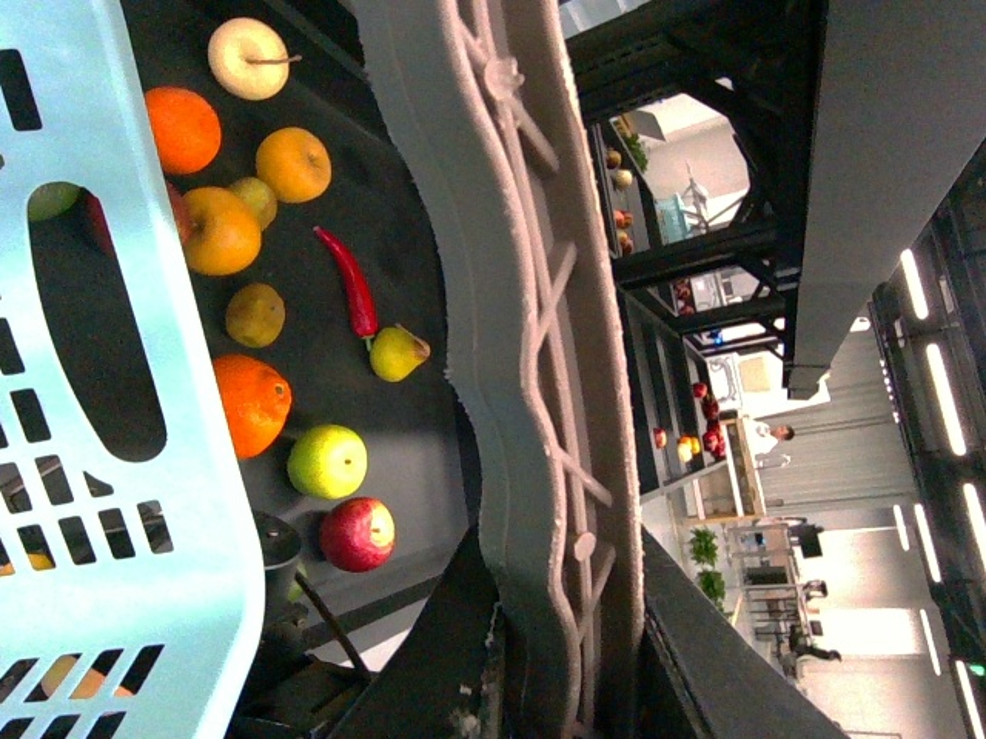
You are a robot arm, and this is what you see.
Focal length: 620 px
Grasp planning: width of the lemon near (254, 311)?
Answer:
2.1 in
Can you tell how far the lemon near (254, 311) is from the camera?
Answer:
23.6 in
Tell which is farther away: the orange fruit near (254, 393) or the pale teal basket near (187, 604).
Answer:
the orange fruit
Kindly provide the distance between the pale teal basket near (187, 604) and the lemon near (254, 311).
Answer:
16.2 in
